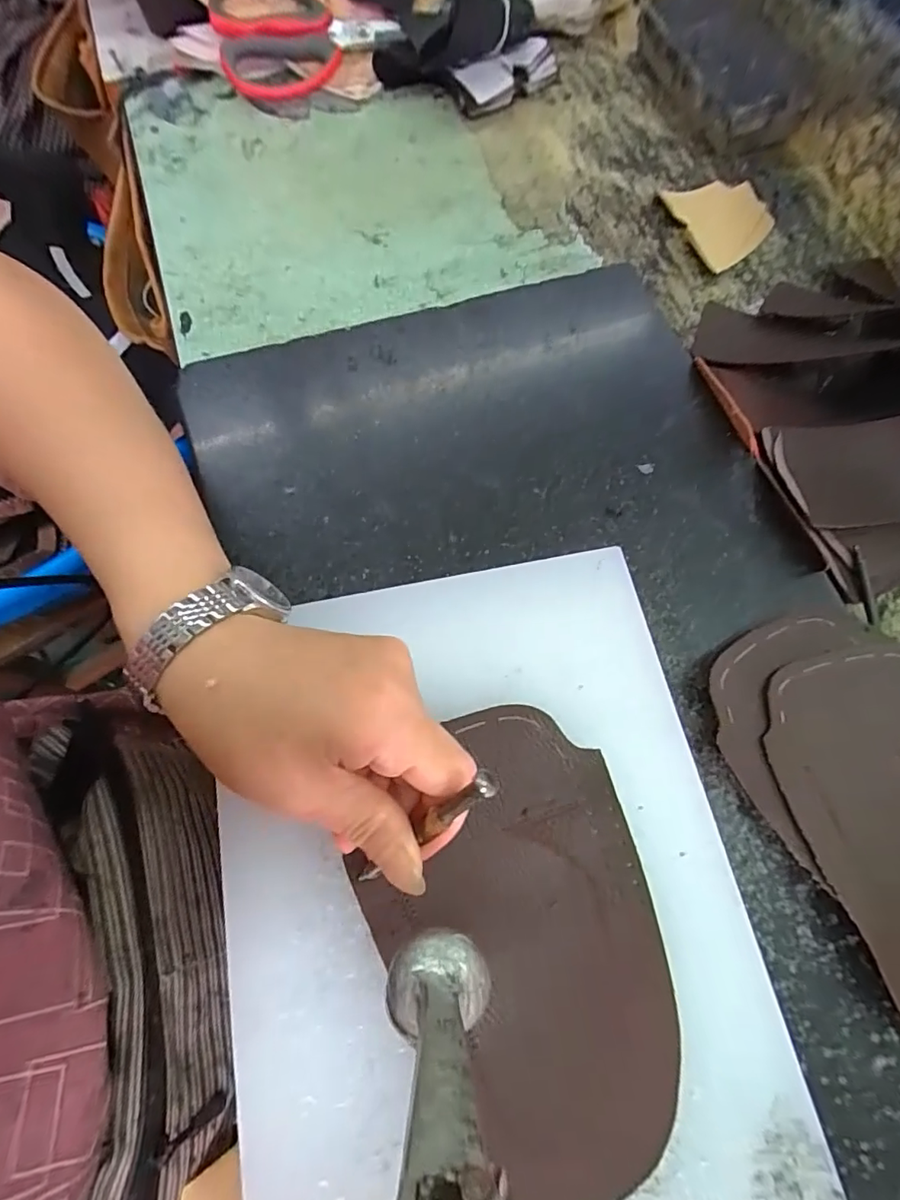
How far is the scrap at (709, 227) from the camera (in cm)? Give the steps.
Edge pixels: (661, 190), (719, 274)
Actual size ≈ 8.0 cm
Apparent size = sqrt((719 - 661)^2 + (274 - 190)^2) = 102 px
Focal length ≈ 520 px
Distance from the camera = focal length * actual size / apparent size = 520 * 8.0 / 102 = 40.8 cm
